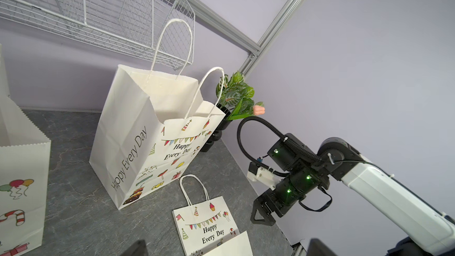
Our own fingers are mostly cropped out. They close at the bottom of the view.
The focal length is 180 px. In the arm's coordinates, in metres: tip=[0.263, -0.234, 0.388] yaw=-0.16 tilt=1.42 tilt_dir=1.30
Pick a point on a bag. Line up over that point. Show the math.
Bag: pixel (161, 105)
Where the gripper would land: below the picture
Gap right in the picture ≈ -0.073 m
Gap up in the picture ≈ 0.373 m
Picture right, in the arm's axes = (cos(yaw), sin(yaw)) = (cos(-0.16), sin(-0.16)) = (0.987, -0.159)
Picture up, in the arm's axes = (-sin(yaw), cos(yaw)) = (0.159, 0.987)
Move = gap right × picture right + gap up × picture up = -0.073 × (0.987, -0.159) + 0.373 × (0.159, 0.987) = (-0.013, 0.380) m
Target = tip + move = (0.263, -0.234) + (-0.013, 0.380) = (0.250, 0.146) m
Length of the move = √((-0.013)² + 0.380²) = 0.380 m
Lined up before the move (within 0.02 m)? 0.380 ≥ 0.02, so no
